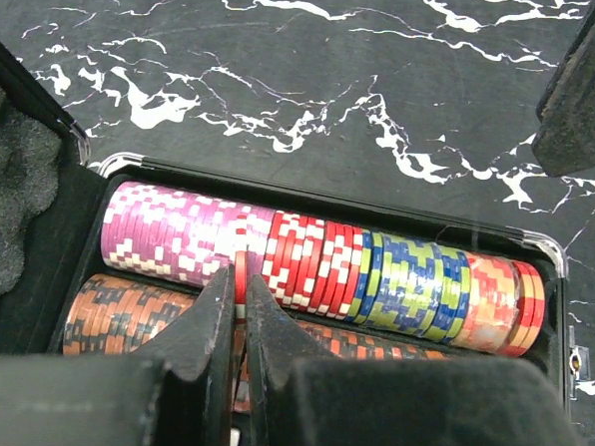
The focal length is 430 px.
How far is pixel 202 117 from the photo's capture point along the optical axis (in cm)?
24.1

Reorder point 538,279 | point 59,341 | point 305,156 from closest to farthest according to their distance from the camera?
point 59,341 → point 538,279 → point 305,156

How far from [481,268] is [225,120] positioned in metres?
0.150

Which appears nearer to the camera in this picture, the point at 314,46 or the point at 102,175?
the point at 102,175

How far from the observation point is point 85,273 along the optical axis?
0.164m

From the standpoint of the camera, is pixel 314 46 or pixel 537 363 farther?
pixel 314 46

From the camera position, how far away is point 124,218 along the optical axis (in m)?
0.167

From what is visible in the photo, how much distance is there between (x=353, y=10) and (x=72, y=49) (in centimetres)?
17.6

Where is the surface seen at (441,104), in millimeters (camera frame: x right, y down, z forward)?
(81, -68, 257)

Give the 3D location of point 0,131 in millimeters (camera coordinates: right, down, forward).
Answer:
(-110, -34, 148)

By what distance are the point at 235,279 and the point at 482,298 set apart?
9.4cm

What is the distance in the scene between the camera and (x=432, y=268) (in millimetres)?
172

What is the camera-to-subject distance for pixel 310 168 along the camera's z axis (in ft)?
0.774

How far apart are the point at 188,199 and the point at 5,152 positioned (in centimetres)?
7.1

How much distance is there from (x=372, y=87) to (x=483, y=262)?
12.7 centimetres

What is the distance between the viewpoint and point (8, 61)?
0.447ft

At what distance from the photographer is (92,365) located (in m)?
0.032

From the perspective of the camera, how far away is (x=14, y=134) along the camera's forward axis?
0.507ft

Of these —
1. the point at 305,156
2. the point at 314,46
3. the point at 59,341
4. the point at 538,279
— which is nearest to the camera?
the point at 59,341

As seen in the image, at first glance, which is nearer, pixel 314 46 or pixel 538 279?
pixel 538 279

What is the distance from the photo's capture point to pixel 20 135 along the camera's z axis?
156mm

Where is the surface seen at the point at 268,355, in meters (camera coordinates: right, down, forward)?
(-0.005, 0.024, 0.078)
